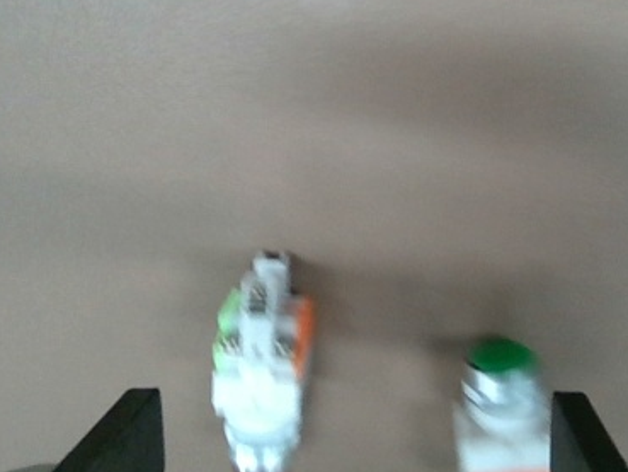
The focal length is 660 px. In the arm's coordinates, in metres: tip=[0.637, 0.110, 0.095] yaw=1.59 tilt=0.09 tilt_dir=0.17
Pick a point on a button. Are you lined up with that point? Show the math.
Button: pixel (502, 356)
Where the gripper would land: (369, 289)
Error right in the image ≈ 0.052 m
Error up in the image ≈ -0.024 m
Image right, in the arm's axes = (cos(yaw), sin(yaw)) = (cos(1.59), sin(1.59)) = (-0.019, 1.000)
Image up, in the arm's axes = (-sin(yaw), cos(yaw)) = (-1.000, -0.019)
Move = error right × image right + error up × image up = 0.052 × (-0.019, 1.000) + (-0.024) × (-1.000, -0.019) = (0.023, 0.052) m
New position = tip + move = (0.637, 0.110) + (0.023, 0.052) = (0.660, 0.162) m
Distance to move = √(0.023² + 0.052²) = 0.057 m
Lined up (within 0.02 m)? 0.057 ≥ 0.02, so no
